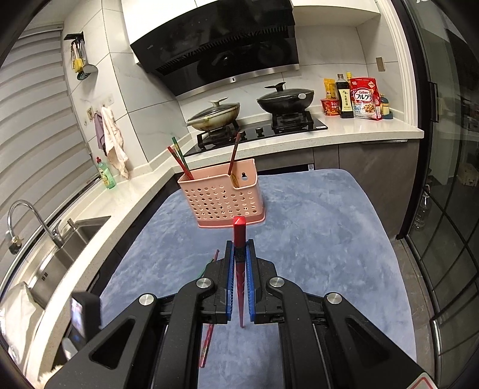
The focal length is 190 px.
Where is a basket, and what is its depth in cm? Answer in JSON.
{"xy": [215, 201], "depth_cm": 44.1}
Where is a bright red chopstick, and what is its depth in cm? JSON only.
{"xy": [187, 172], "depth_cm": 46.5}
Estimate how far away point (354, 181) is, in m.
0.491
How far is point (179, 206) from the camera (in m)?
0.635
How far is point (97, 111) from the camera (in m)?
0.742
